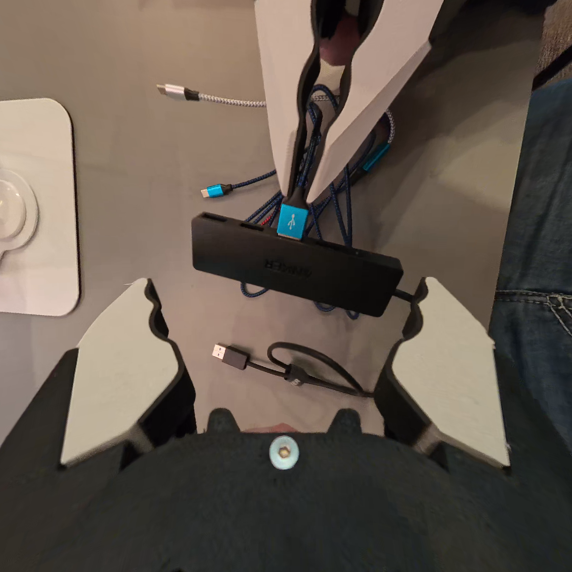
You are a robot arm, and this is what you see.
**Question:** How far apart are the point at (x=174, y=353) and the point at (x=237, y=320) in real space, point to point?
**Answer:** Roughly 16.6 centimetres.

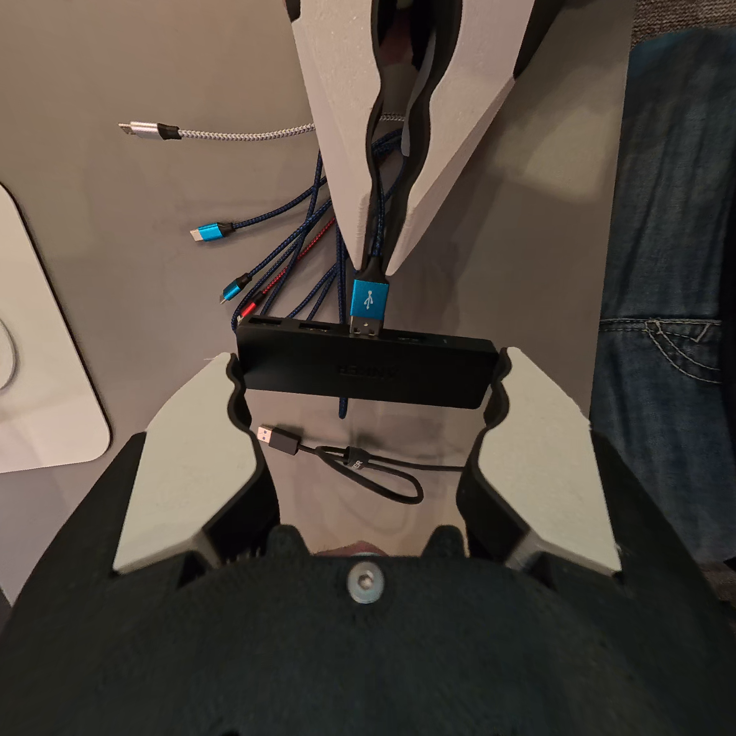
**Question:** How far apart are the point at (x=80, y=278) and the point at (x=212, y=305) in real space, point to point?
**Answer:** Roughly 9.7 centimetres.

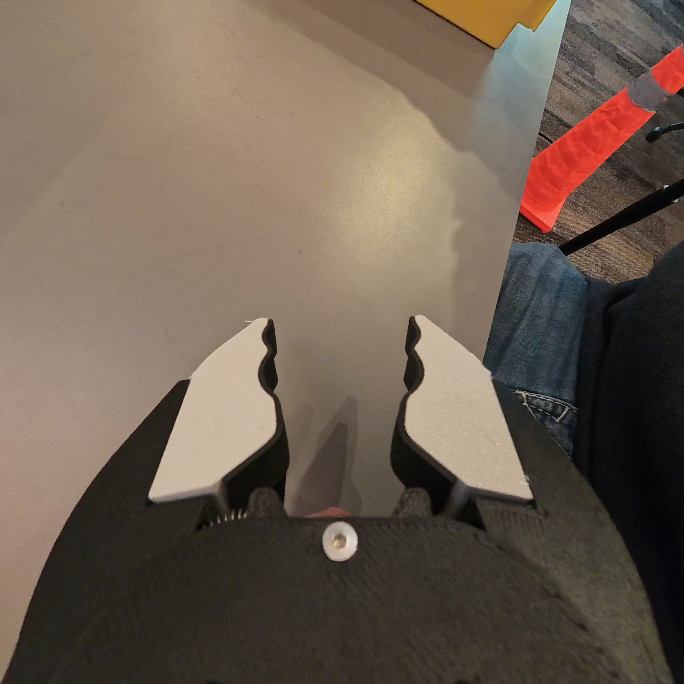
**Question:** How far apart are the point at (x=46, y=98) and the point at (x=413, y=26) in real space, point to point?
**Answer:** Roughly 30.8 centimetres.

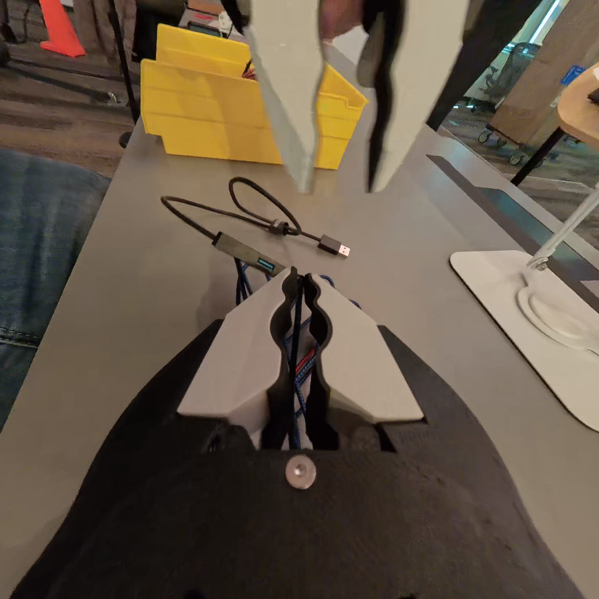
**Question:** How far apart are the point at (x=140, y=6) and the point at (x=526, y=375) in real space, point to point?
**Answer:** Roughly 239.1 centimetres.

